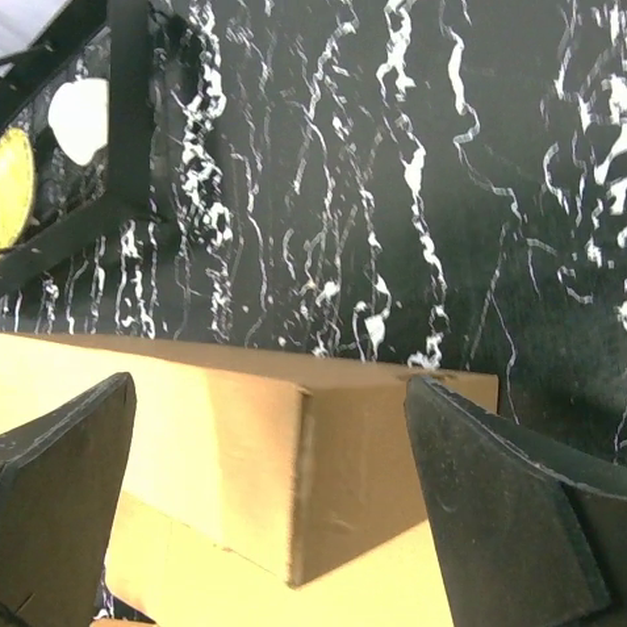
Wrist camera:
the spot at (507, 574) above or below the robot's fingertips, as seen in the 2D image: Below.
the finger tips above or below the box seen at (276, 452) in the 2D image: Above.
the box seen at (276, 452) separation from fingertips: 23 millimeters.
